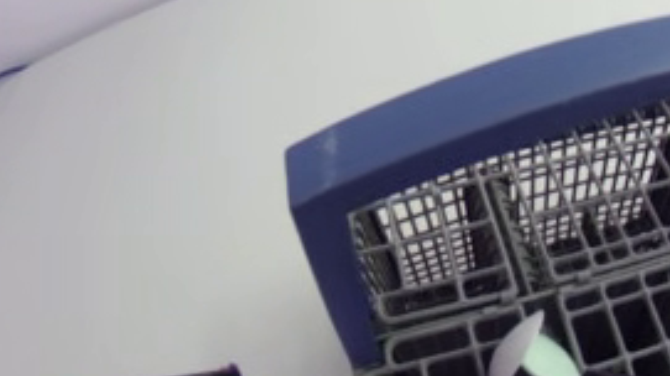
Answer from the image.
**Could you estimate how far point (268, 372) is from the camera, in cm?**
Approx. 31.1cm.

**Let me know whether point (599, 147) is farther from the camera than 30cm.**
No.

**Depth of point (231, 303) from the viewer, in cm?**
Approx. 34.7cm.

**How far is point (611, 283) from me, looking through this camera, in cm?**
Approx. 16.2cm.

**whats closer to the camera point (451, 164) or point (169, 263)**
Point (451, 164).

